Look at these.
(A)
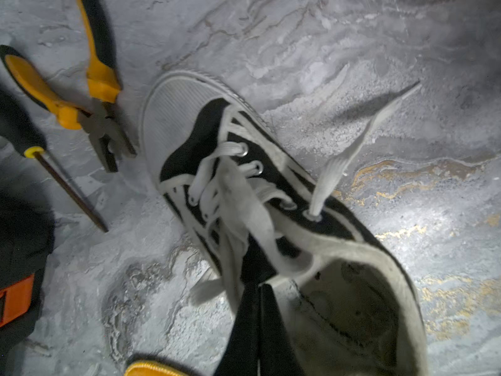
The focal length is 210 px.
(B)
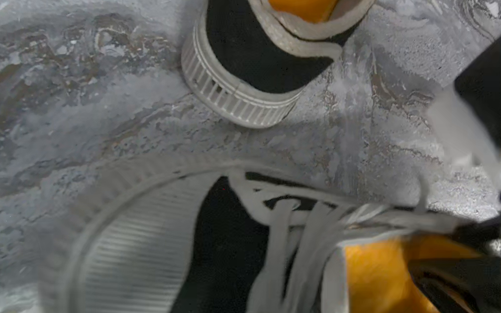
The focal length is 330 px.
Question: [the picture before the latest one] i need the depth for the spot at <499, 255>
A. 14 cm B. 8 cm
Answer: A.

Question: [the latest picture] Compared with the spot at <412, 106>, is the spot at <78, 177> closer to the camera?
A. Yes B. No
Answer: A.

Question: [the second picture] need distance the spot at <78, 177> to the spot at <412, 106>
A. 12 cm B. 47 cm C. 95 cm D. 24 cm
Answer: D.

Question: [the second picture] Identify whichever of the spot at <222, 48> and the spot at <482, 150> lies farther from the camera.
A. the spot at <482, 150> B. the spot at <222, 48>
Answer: B.

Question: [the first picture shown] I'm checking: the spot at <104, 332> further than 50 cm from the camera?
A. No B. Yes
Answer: A.

